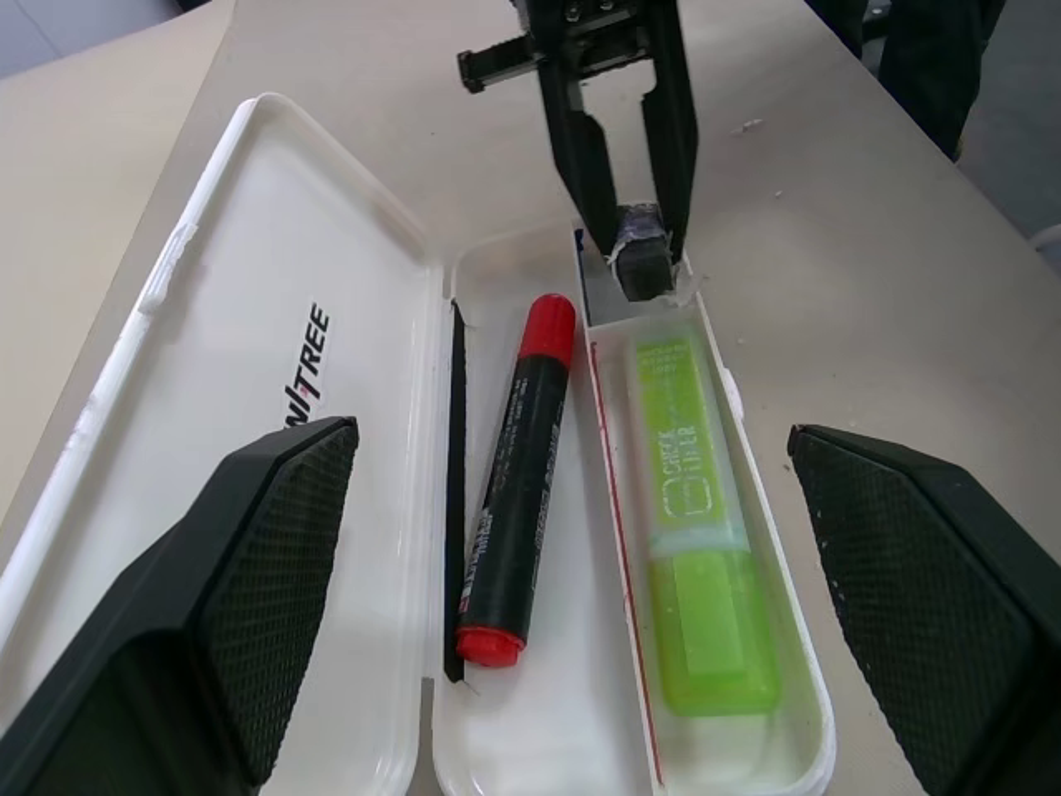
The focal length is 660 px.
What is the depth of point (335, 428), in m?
0.10
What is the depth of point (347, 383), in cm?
19.1
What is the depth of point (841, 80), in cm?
30.0
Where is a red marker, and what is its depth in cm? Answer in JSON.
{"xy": [503, 563], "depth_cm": 17.8}
